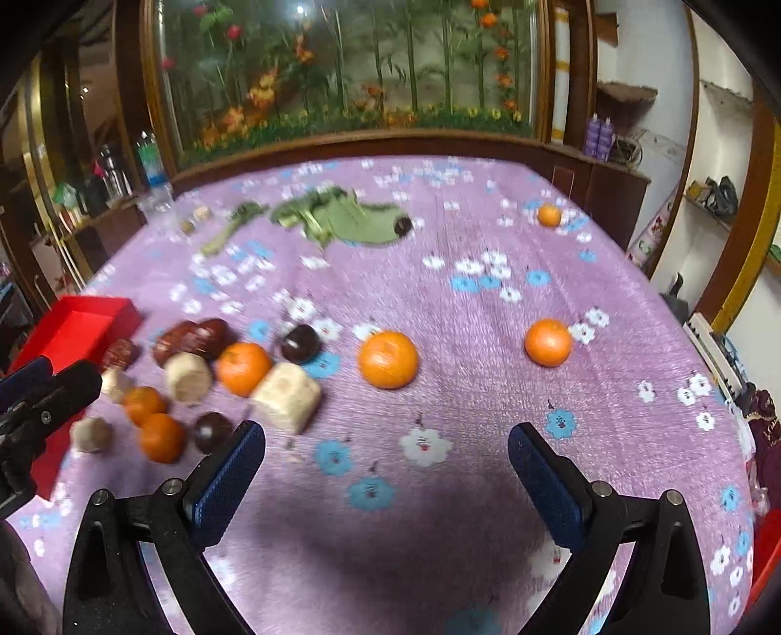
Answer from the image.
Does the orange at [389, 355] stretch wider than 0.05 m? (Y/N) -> N
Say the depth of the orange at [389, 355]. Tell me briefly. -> 0.172 m, roughly.
